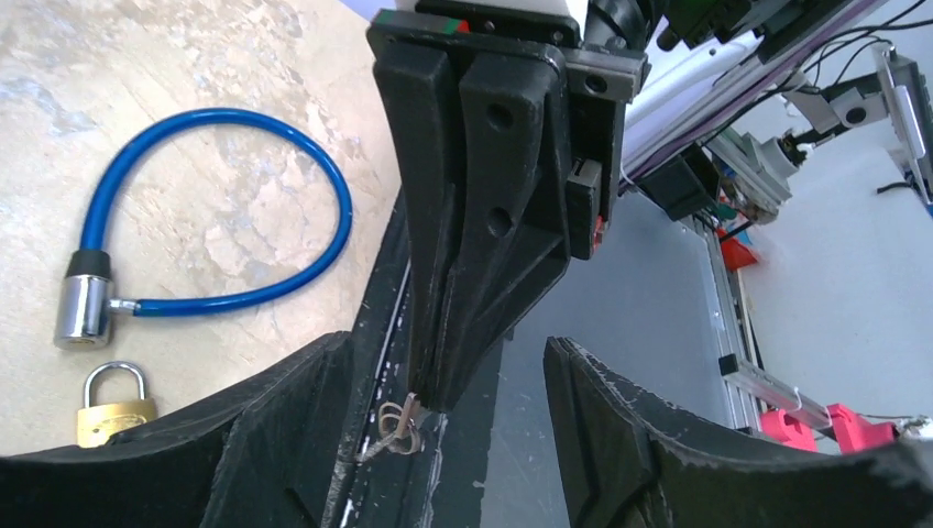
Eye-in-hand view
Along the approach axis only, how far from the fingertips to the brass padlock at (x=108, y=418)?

Roughly 3.4 centimeters.

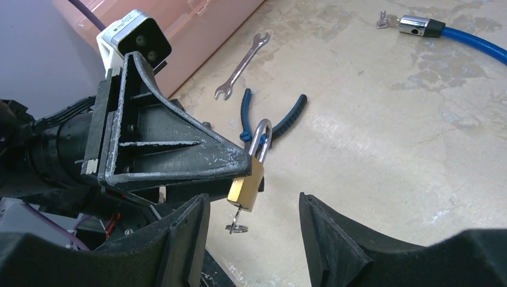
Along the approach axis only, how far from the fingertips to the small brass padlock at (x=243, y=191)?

Roughly 0.5 centimeters.

